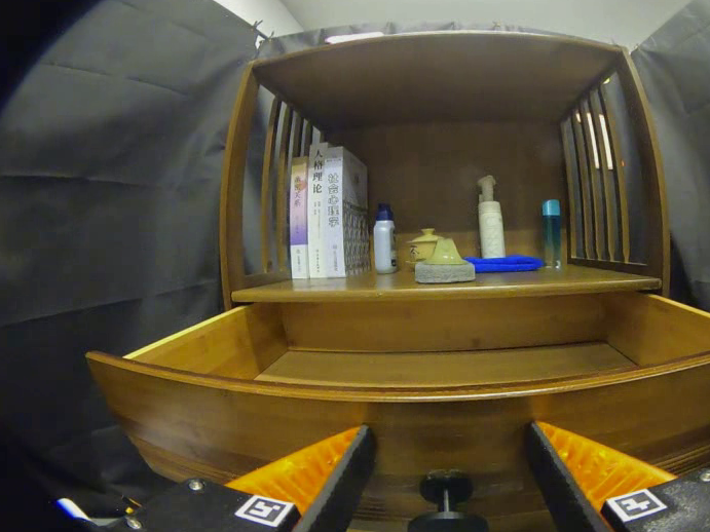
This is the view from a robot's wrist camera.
[request] Depth of the blue cap at (384, 214) from the viewer (centimetres)?
[reply] 60.4 cm
[request] Depth of the point at (590, 288) from the viewer (centimetres)?
[reply] 29.7 cm
[request] Depth of the brown slatted wooden cabinet at (442, 77) from the viewer (centimetres)?
[reply] 46.2 cm
[request] Depth of the point at (623, 165) from the viewer (centimetres)?
[reply] 35.0 cm
[request] Depth of the point at (180, 298) from the viewer (centimetres)?
[reply] 94.1 cm
